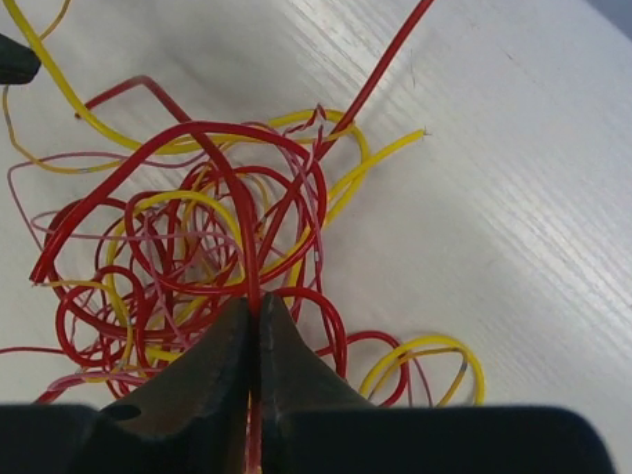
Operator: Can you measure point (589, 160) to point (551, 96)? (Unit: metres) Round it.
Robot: They're about 0.03m apart.
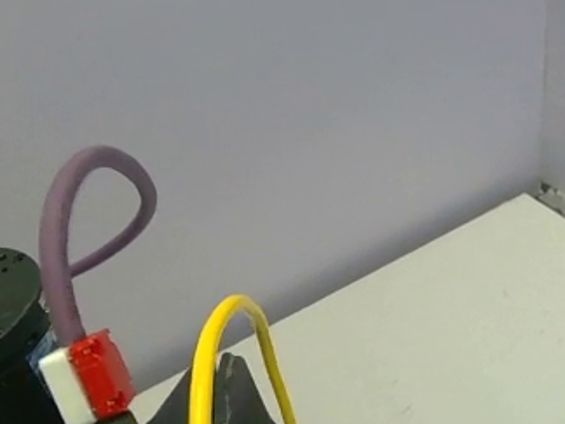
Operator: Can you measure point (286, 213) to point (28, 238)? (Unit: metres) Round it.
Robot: They're about 0.27m apart.
